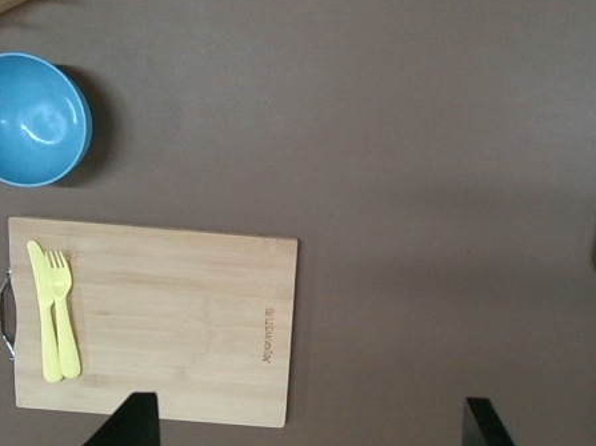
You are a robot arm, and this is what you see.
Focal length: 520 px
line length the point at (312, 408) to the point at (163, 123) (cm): 38.6
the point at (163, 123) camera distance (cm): 59.7
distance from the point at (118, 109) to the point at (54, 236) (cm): 16.3
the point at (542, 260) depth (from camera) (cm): 59.3
